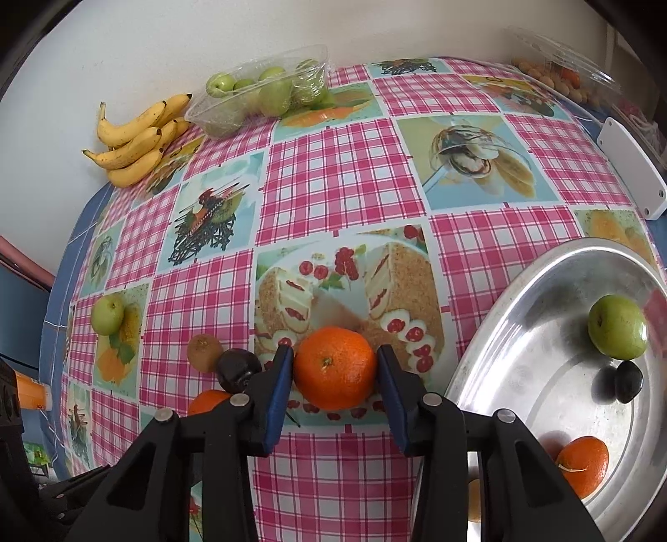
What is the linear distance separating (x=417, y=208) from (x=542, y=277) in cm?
9.1

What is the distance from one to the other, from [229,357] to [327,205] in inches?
4.71

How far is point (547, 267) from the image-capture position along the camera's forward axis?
0.090 m

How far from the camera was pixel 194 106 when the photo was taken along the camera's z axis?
0.238m

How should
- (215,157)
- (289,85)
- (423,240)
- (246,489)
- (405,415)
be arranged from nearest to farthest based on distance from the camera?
(246,489), (405,415), (423,240), (289,85), (215,157)

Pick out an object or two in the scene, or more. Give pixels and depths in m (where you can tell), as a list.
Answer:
- metal tray [520,333]: 0.105 m
- plum [629,382]
- white box [631,166]
- tangerine [584,464]
- green fruit [618,327]

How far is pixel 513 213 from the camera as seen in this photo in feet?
0.446

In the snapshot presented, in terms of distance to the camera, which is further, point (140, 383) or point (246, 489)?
point (140, 383)

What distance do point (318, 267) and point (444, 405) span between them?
11.1 centimetres

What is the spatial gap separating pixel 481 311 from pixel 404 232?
0.067m

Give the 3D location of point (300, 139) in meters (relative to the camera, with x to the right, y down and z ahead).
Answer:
(-0.030, -0.142, 0.216)

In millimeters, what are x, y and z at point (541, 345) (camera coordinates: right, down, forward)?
(116, 33, 103)

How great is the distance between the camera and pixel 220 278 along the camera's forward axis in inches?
6.97

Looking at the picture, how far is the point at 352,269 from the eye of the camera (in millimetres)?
152

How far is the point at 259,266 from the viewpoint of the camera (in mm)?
171

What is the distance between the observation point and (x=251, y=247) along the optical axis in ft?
0.588

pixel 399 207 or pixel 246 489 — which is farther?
pixel 399 207

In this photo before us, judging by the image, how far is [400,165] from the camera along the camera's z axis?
0.173 metres
